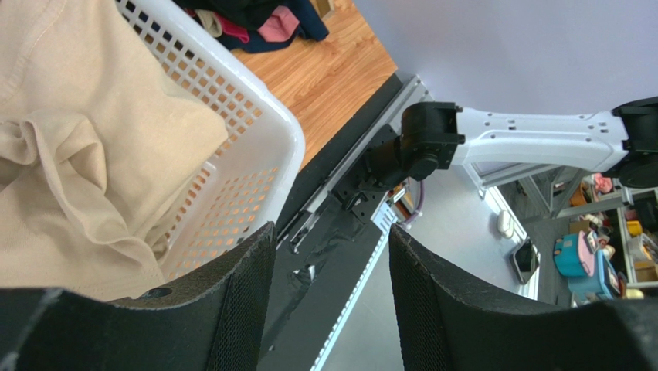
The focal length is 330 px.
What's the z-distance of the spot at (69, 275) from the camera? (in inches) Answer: roughly 7.7 inches
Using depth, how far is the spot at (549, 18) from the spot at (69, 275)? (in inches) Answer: roughly 28.4 inches
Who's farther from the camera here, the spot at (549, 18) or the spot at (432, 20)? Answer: the spot at (432, 20)
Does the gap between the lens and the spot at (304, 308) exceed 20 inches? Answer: no
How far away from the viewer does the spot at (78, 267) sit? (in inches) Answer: roughly 7.8 inches
